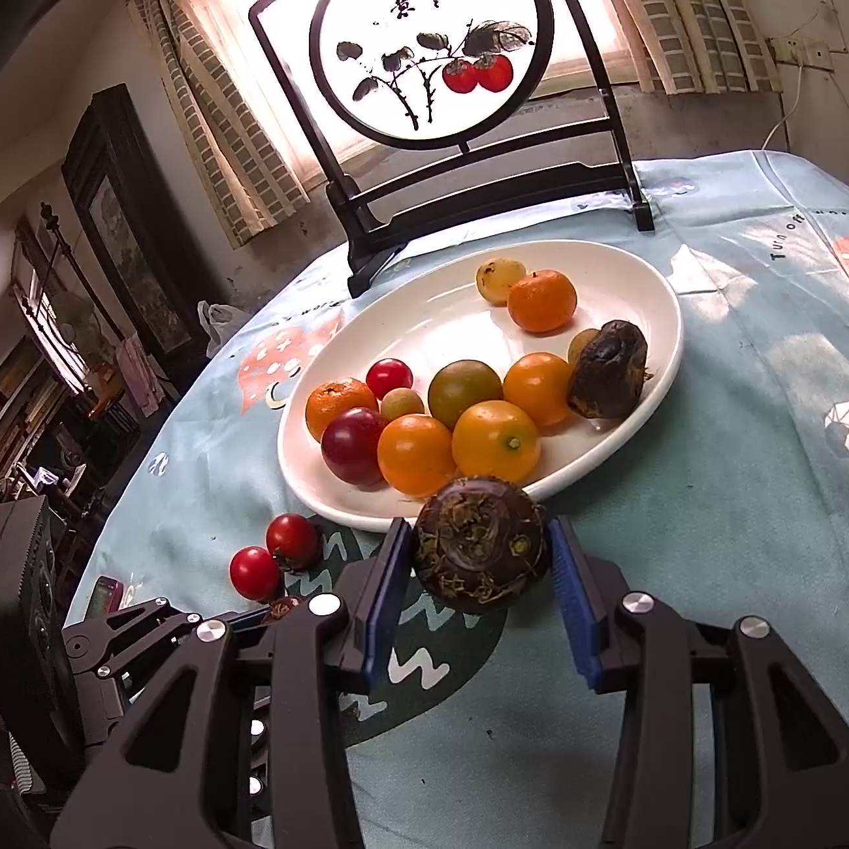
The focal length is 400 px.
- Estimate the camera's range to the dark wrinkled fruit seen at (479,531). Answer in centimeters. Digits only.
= 11.1
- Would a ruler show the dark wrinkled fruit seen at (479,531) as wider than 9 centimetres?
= No.
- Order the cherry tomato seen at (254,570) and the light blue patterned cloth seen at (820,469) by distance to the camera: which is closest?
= light blue patterned cloth
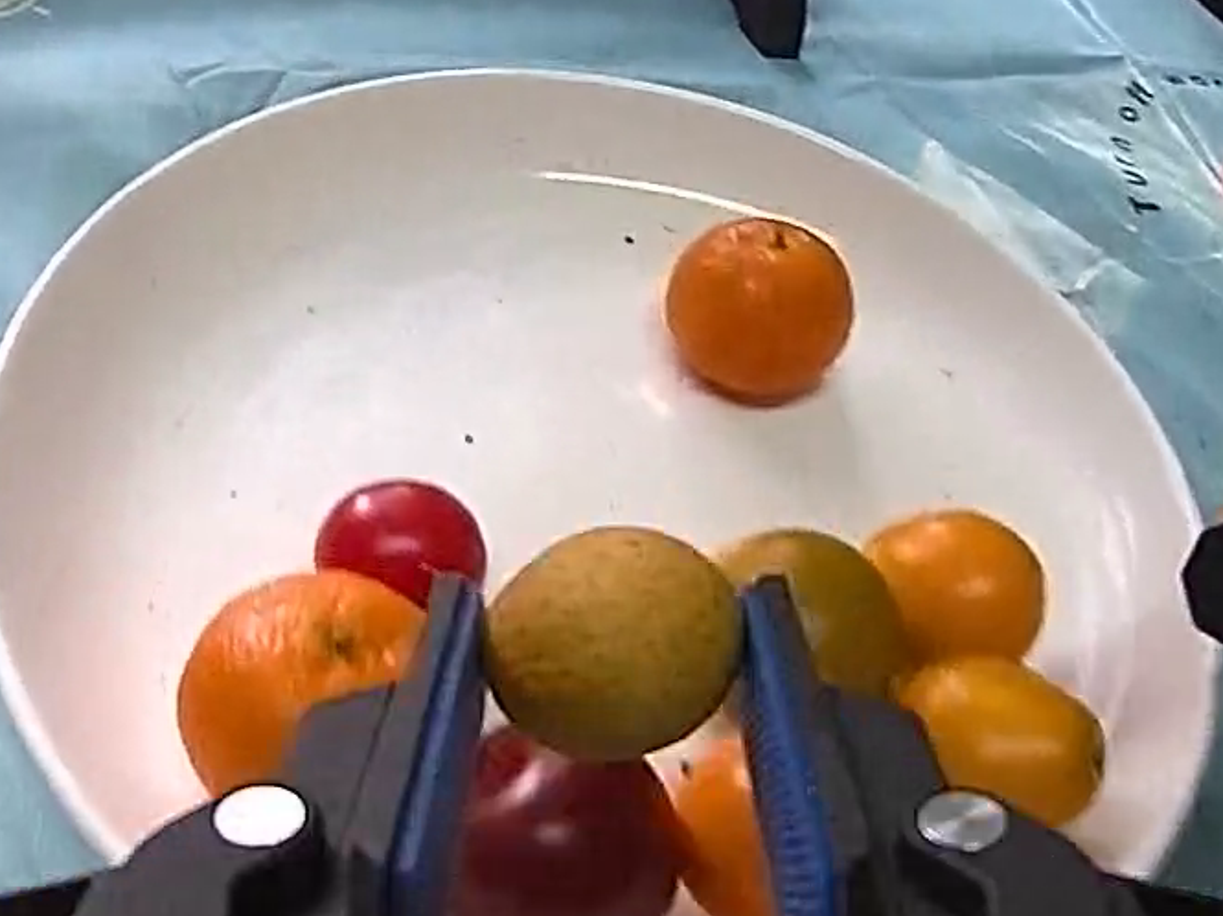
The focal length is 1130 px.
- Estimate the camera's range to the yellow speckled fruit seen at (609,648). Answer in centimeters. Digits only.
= 10.7
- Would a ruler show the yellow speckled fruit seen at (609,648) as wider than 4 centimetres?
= No.
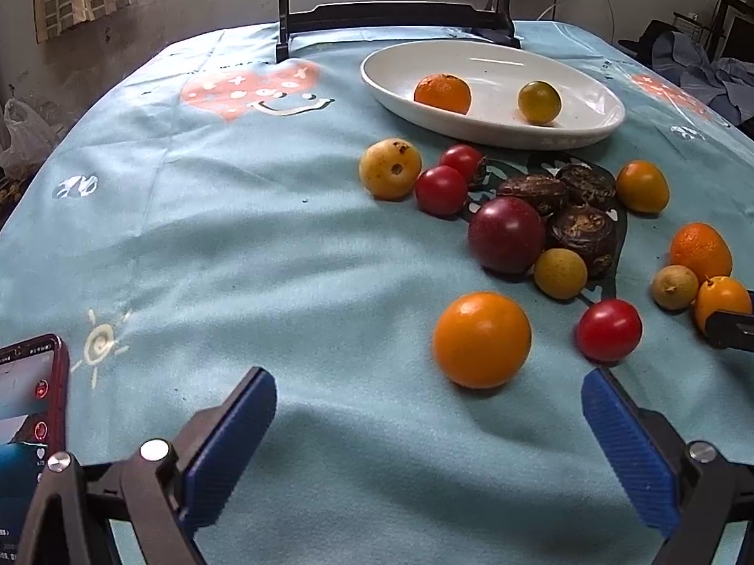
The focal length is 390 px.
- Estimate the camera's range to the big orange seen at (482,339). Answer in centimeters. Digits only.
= 13.6
